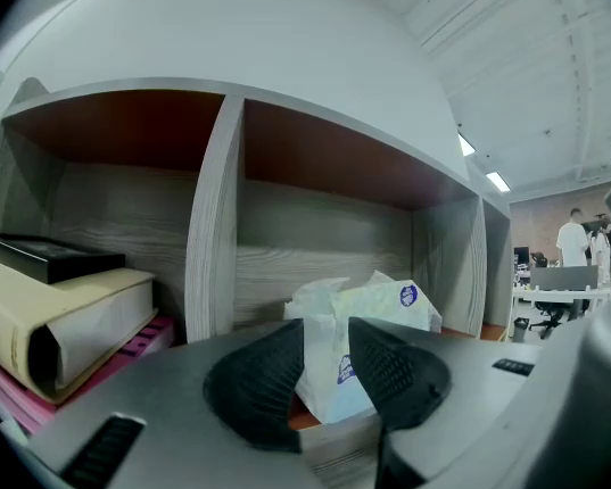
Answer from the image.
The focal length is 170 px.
### How much distance separates the camera from the blue label at (407, 297)?
14.7 centimetres

### Can you tell how far point (407, 151) is from the camera?
11.7 centimetres

### Work out how far point (410, 148) is from the camera's viewpoint.
11.8 centimetres

### Give me the range from the camera to point (248, 217).
20.7 centimetres

